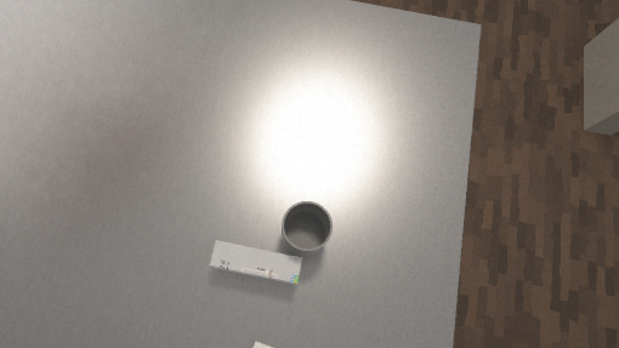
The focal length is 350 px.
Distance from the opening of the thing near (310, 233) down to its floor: 3.9 cm
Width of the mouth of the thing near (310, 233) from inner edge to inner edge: 4.5 cm
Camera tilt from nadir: 20 degrees
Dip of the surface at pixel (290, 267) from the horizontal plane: 0 degrees
